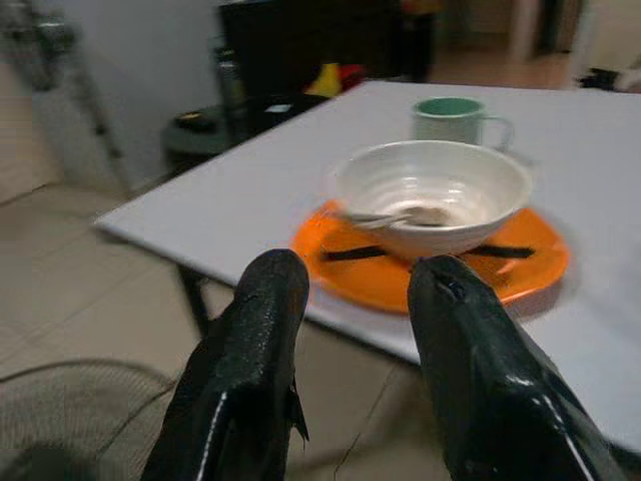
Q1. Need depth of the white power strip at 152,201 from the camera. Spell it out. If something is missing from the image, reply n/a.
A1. n/a

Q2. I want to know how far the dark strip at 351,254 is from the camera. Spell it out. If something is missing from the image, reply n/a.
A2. Three hundred fifty-nine millimetres.

